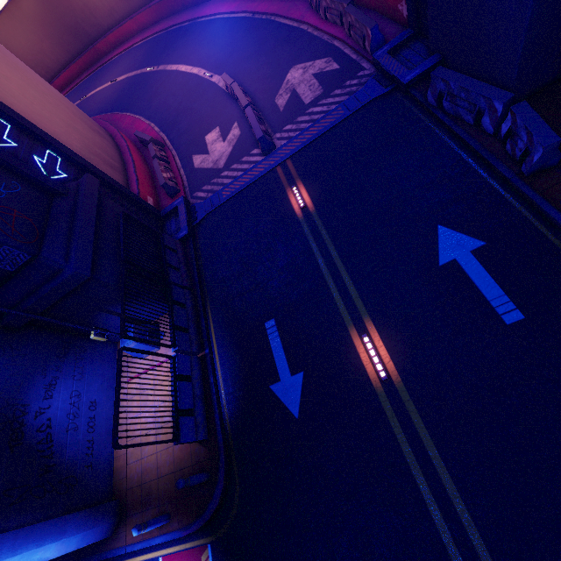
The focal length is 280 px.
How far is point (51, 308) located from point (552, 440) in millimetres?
13195

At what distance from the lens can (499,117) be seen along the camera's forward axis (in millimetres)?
7156

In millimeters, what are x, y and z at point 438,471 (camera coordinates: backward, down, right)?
(-5754, 3911, 3246)

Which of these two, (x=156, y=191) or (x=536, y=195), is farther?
(x=156, y=191)

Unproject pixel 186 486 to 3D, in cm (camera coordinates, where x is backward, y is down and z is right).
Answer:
(-709, 520, -238)

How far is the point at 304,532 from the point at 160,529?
4395mm

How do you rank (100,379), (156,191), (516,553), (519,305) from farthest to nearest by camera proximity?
(156,191)
(100,379)
(519,305)
(516,553)

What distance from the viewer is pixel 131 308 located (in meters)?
10.3

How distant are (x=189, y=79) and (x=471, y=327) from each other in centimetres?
2219

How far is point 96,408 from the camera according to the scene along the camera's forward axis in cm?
1004

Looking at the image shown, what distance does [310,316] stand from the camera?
839 cm

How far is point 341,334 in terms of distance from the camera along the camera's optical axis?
775 cm

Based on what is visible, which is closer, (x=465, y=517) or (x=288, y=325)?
(x=465, y=517)

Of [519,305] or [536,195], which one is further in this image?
[536,195]

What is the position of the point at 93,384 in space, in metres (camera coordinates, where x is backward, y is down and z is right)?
(-10.32, 3.82, -6.89)

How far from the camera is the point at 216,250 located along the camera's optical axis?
1147cm

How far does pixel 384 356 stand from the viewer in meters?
7.03

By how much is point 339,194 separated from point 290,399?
6699 mm

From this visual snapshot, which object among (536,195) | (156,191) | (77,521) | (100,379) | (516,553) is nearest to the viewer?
(516,553)

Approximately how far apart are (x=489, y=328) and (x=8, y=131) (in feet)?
47.9

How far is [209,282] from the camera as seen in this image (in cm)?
1097

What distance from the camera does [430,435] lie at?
19.8 feet

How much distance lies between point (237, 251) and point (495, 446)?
359 inches
